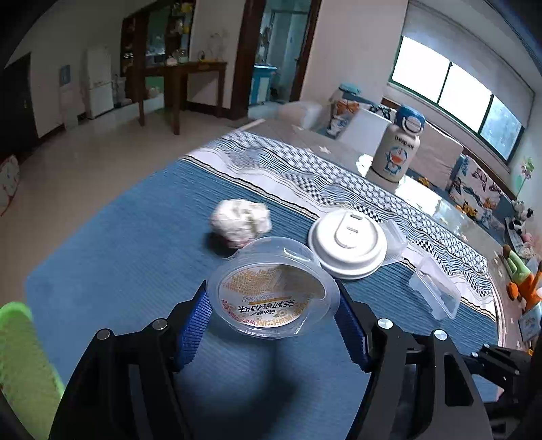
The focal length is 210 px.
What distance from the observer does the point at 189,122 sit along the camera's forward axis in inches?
84.91

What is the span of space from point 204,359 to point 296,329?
0.274 feet

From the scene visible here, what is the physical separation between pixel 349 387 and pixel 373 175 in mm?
405

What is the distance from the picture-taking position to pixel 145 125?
6.721 ft

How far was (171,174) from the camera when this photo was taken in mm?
285

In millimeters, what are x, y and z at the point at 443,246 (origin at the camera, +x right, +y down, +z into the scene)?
(317, 30, 283)

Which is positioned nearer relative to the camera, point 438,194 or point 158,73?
point 438,194

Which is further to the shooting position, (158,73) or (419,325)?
(158,73)

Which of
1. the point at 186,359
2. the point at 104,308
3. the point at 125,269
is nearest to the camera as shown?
the point at 186,359

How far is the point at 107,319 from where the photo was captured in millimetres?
135

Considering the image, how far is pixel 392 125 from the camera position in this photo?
1.132 ft

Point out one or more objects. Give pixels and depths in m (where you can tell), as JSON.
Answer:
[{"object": "clear plastic box", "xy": [433, 290]}, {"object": "clear plastic cup", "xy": [271, 260]}, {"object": "cartoon-printed bottle", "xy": [396, 149], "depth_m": 0.354}, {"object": "crumpled white tissue", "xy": [240, 222], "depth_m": 0.176}, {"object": "white round lid", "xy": [349, 244], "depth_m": 0.207}]

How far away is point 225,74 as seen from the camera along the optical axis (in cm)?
194.4

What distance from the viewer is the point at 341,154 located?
451 mm

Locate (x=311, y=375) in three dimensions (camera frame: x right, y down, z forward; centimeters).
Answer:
(3.4, 11.9, 14.0)

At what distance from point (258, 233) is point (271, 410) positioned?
15.4 centimetres

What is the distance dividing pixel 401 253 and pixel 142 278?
1.033ft

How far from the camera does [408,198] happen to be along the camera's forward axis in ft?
1.217
